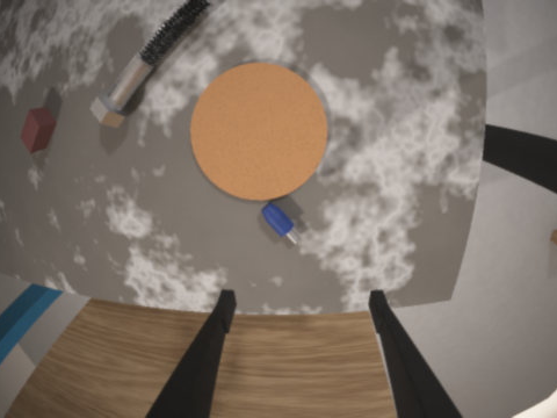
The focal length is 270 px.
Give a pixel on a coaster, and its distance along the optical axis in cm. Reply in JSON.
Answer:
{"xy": [259, 131], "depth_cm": 15.5}

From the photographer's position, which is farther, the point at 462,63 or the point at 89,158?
the point at 89,158

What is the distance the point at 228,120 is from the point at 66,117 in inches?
5.90

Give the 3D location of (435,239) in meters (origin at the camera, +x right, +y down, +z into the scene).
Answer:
(0.117, 0.023, 0.174)

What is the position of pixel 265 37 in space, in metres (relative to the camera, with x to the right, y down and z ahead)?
(-0.011, -0.102, 0.137)

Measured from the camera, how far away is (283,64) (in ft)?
0.467

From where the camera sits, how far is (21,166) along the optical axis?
188mm

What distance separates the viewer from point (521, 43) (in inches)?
27.62

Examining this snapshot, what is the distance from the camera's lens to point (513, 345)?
1422 millimetres

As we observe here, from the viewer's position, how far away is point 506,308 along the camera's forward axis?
1.266m

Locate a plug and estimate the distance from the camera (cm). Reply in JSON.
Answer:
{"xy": [280, 222], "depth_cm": 16.7}

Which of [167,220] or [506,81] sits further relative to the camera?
[506,81]

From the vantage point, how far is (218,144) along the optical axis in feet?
0.526

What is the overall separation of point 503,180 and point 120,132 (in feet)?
4.779

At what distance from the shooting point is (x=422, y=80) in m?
0.135

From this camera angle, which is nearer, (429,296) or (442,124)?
(442,124)

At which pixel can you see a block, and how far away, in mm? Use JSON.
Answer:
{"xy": [37, 129], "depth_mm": 150}

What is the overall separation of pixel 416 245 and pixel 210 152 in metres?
0.158

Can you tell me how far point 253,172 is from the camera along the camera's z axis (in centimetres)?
16.5

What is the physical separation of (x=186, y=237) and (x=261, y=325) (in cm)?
47.1

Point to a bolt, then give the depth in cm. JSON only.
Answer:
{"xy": [144, 63], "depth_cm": 13.1}
